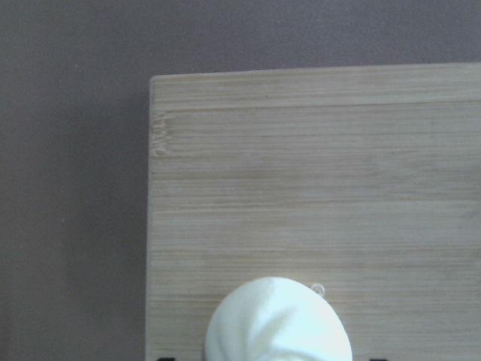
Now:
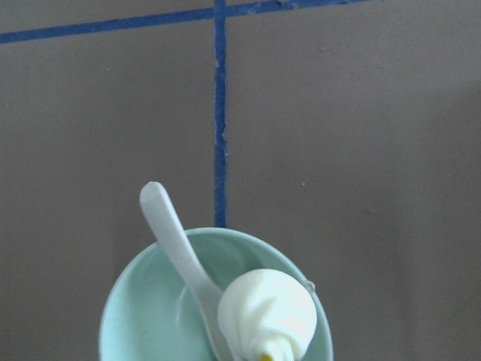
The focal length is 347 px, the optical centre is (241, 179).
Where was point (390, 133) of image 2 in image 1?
[3, 160]
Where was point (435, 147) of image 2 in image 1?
[52, 181]
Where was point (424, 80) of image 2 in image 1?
[53, 94]
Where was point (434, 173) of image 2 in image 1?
[45, 216]
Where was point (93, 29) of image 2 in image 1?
out of view
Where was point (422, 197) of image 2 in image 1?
[27, 246]
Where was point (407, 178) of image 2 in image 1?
[14, 220]
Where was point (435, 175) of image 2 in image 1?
[47, 219]
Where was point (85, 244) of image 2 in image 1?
out of view
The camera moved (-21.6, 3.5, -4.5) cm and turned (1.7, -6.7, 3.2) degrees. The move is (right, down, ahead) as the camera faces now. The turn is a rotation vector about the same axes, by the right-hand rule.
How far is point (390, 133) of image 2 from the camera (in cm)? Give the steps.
In image 1: (3, 160)
Lens distortion: small
With the camera's turn undone = (3, 160) rotated by (-1.7, 6.7, -3.2) degrees = (58, 183)
Parallax in x = 58 - 390 = -332 px
Pixels from centre = 58 - 241 = -183 px
Depth = (focal length * move right - pixels from centre * move ahead) / parallax = (347 * (-21.6) - (-183) * (-4.5)) / (-332) = (-7495.2 - 823.5) / (-332) = -8318.7 / (-332) = 25.1 cm
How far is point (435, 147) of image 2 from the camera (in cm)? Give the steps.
In image 1: (52, 181)
Lens distortion: small
With the camera's turn undone = (52, 181) rotated by (-1.7, 6.7, -3.2) degrees = (102, 200)
Parallax in x = 102 - 435 = -333 px
Pixels from centre = 102 - 241 = -139 px
Depth = (focal length * move right - pixels from centre * move ahead) / parallax = (347 * (-21.6) - (-139) * (-4.5)) / (-333) = (-7495.2 - 625.5) / (-333) = -8120.7 / (-333) = 24.4 cm
